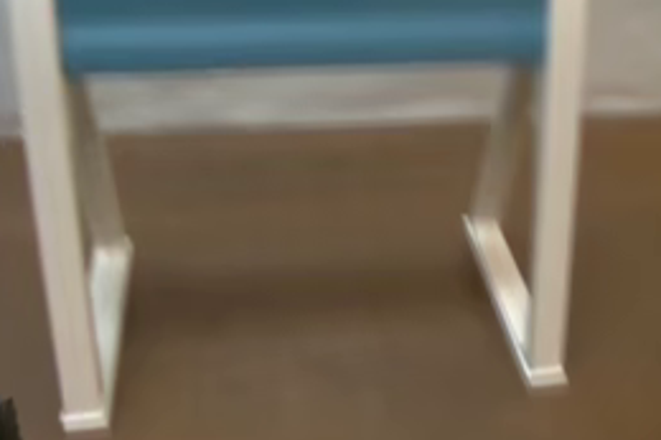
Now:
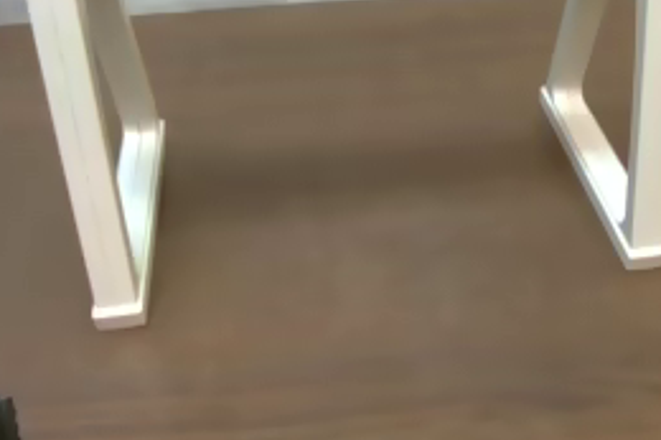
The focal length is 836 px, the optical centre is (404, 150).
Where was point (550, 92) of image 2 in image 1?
[472, 223]
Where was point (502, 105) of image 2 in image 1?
[430, 233]
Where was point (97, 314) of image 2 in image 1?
[66, 420]
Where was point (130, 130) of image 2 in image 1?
[101, 249]
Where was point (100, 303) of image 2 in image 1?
[69, 410]
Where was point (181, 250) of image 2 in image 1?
[142, 362]
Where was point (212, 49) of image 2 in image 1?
[176, 169]
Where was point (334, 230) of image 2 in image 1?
[277, 346]
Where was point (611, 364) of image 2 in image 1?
out of view
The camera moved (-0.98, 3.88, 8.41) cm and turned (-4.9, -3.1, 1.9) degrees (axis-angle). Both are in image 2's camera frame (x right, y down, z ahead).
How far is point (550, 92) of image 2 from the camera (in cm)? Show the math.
Match in image 1: (472, 223)
Lens distortion: small
Without the rotation = (472, 223) rotated by (4.9, 3.1, -1.9) degrees = (519, 148)
Shift in y = 148 − 92 = 56 px
Pixels from centre = 148 − 150 = -2 px
Depth = (focal length × move down − pixels from centre × move ahead) / shift = (836 × 3.88 − (-2) × 8.41) / 56 = (3243.68 − (-16.82)) / 56 = 3260.5 / 56 = 58.2 cm
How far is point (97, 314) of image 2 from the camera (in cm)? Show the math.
Match in image 1: (66, 420)
Lens distortion: small
Without the rotation = (66, 420) rotated by (4.9, 3.1, -1.9) degrees = (132, 348)
Shift in x = 132 − 97 = 35 px
Pixels from centre = 132 − 404 = -272 px
Depth = (focal length × move right − pixels from centre × move ahead) / shift = (836 × (-0.98) − (-272) × 8.41) / 35 = (-819.28 − (-2287.52)) / 35 = 1468.24 / 35 = 41.9 cm
